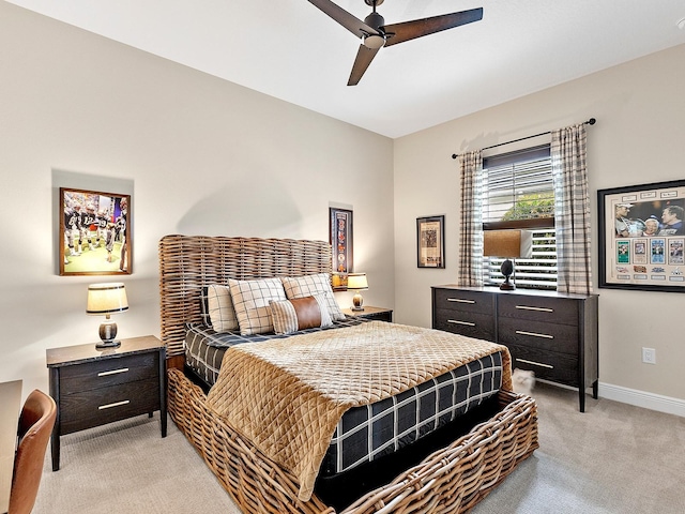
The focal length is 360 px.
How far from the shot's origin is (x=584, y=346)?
293 cm

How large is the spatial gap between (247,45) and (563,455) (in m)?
3.70

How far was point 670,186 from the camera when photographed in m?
2.89

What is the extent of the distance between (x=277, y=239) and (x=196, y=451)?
79.2 inches

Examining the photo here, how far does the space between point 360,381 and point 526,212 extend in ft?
10.00

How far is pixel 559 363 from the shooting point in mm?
3037

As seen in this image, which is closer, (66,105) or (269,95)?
(66,105)

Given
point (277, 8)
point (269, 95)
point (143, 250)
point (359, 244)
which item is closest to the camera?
point (277, 8)

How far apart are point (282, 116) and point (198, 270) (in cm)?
190

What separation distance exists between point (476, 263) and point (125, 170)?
3589 millimetres

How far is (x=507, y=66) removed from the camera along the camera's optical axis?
319 cm

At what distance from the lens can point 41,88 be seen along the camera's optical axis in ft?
8.34

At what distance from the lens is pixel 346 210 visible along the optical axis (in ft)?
14.8

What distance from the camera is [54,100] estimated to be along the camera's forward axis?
2588 millimetres

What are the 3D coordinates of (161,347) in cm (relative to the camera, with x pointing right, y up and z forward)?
(-128, -64, 254)

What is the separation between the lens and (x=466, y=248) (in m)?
4.16

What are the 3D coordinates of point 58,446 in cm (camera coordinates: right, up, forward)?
(-168, -112, 212)

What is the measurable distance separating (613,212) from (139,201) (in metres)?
4.09

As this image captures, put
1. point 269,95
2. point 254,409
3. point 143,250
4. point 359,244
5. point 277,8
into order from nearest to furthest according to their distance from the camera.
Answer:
point 254,409 < point 277,8 < point 143,250 < point 269,95 < point 359,244

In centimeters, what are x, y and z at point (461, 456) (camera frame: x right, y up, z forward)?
(56, -94, 168)

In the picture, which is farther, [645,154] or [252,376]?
[645,154]

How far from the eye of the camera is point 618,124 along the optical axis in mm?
3170

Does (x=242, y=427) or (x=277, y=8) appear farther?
(x=277, y=8)
